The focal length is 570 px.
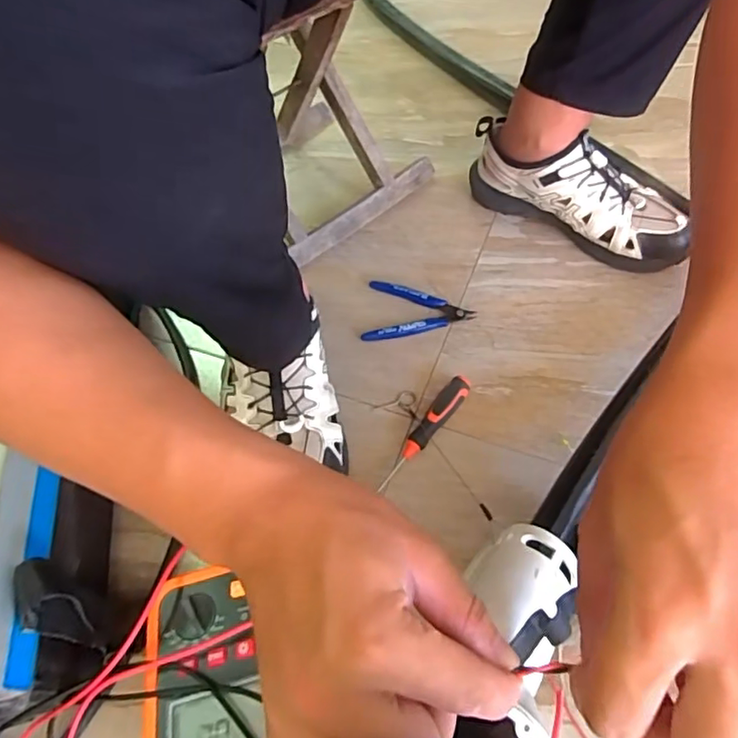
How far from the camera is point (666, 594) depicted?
0.547 feet

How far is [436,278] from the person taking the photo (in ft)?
2.110

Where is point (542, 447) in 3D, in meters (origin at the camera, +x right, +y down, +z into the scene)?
(0.164, 0.071, 0.520)

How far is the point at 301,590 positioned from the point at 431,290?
0.457 m

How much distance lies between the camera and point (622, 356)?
0.560 meters

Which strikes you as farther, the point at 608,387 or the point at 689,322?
the point at 608,387

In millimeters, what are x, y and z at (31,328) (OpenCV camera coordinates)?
(-141, -19, 254)

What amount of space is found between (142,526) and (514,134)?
538 mm

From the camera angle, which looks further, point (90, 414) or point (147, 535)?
point (147, 535)

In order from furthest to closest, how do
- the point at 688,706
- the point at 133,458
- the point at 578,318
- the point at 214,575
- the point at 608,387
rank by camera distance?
the point at 578,318
the point at 608,387
the point at 214,575
the point at 133,458
the point at 688,706

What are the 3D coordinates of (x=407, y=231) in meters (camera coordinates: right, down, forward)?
(0.053, -0.175, 0.694)

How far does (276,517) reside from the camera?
23.8 centimetres

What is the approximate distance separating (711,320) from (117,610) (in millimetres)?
481

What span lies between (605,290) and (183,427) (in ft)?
1.653

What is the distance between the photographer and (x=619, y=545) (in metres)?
0.185

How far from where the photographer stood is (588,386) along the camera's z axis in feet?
1.786

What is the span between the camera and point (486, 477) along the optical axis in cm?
51.3

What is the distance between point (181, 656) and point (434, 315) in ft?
1.241

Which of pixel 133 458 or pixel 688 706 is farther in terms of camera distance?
pixel 133 458

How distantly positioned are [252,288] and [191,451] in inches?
6.14

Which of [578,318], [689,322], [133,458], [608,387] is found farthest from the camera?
[578,318]

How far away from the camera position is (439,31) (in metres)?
0.941

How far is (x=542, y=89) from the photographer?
0.525m
